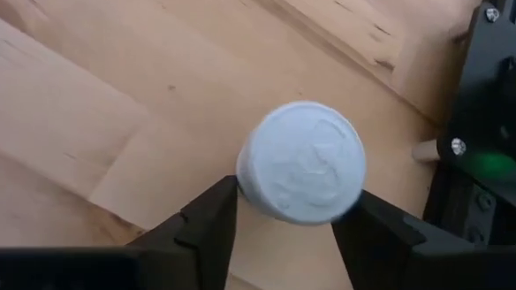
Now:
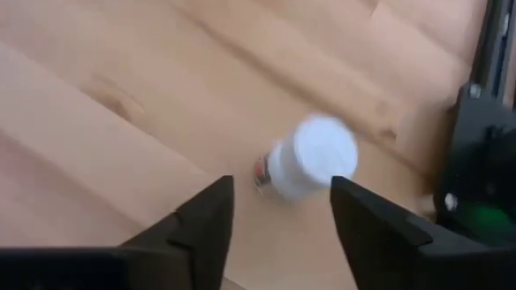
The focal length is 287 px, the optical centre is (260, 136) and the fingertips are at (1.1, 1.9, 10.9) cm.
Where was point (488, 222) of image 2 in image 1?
[495, 169]
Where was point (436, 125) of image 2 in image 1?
[441, 57]
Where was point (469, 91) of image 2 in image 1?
[485, 14]
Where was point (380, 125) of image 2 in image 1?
[374, 54]
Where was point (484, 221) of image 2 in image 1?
[491, 169]
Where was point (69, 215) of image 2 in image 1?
out of view
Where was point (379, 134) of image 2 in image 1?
[373, 64]
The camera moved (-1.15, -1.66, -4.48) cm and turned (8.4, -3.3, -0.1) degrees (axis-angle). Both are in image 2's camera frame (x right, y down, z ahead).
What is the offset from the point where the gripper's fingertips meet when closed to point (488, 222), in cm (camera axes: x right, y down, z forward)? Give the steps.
Same point in image 1: (495, 169)
Lens distortion: small
With the camera's turn undone = (495, 169) rotated by (-8.4, 3.3, 0.1) degrees = (532, 216)
Shift in x = 532 - 488 = 44 px
Pixels from centre = 532 - 260 = 272 px
Depth = (focal length * move right - pixels from centre * move ahead) / shift = (287 * (-1.15) - 272 * (-4.48)) / 44 = (-330.05 - (-1218.56)) / 44 = 888.51 / 44 = 20.2 cm
Right of the camera ≈ 16.2 cm
Down from the camera ≈ 6.1 cm
Offset = (right, down, depth) - fingertips = (16.2, 6.1, 20.2) - (1.1, 1.9, 10.9) = (15.1, 4.2, 9.3) cm
Would the fingertips close on that exact spot? no
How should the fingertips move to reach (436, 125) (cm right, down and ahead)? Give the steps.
Same point in image 1: (441, 57)
Lens distortion: small
With the camera's turn undone = (441, 57) rotated by (-8.4, 3.3, 0.1) degrees = (459, 99)
Shift in y = 99 - 125 = -26 px
Pixels from centre = 99 - 136 = -37 px
Depth = (focal length * move down - pixels from centre * move ahead) / shift = (287 * (-1.66) - (-37) * (-4.48)) / (-26) = (-476.42 - 165.76) / (-26) = -642.18 / (-26) = 24.7 cm
Right of the camera = (x - centre x) * depth / focal length = (436 - 260) * 24.7 / 287 = 15.1 cm
Down from the camera = (y - centre y) * depth / focal length = (125 - 136) * 24.7 / 287 = -0.9 cm
Offset = (right, down, depth) - fingertips = (15.1, -0.9, 24.7) - (1.1, 1.9, 10.9) = (14.0, -2.8, 13.8) cm
Would the fingertips close on that exact spot? no
